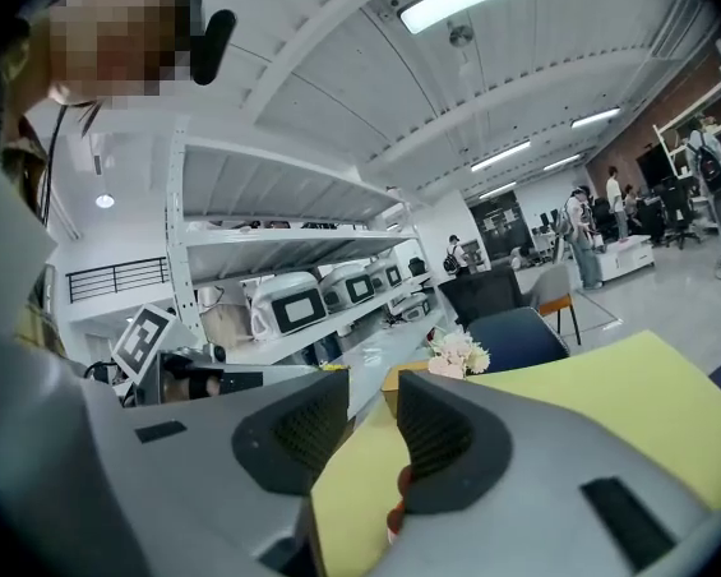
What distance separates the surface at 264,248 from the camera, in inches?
33.9 inches
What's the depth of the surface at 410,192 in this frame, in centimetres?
430.2 centimetres
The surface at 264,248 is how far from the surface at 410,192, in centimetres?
440.3 centimetres
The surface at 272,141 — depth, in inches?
56.2 inches
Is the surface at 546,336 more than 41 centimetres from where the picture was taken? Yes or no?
Yes
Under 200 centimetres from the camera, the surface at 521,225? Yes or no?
No
